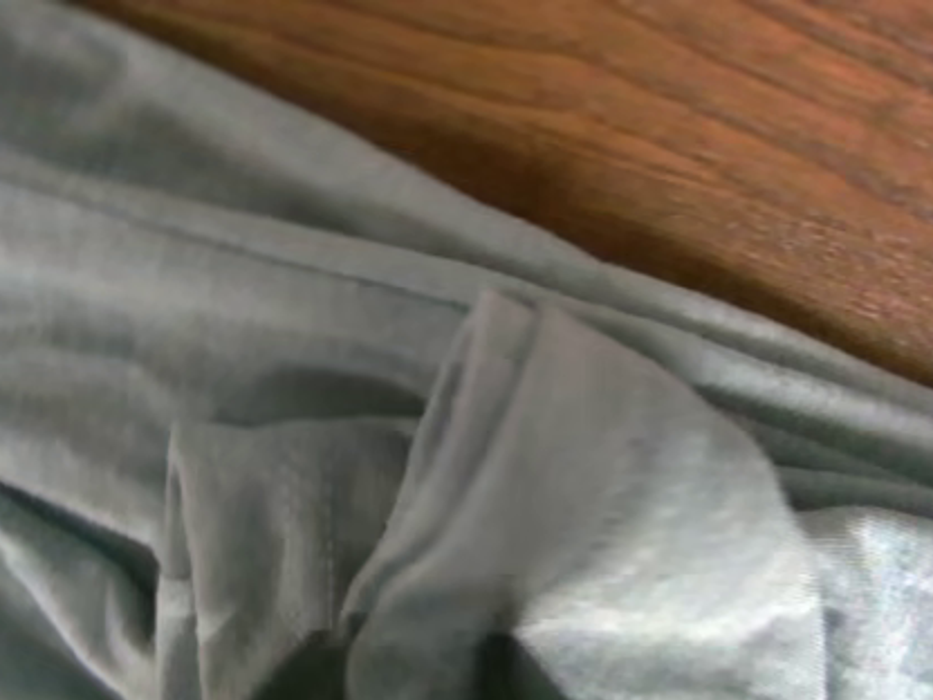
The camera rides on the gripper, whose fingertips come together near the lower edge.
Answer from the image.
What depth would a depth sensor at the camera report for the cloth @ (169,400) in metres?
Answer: about 0.108 m
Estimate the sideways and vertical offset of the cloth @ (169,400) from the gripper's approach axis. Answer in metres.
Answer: left: 0.035 m, then up: 0.026 m
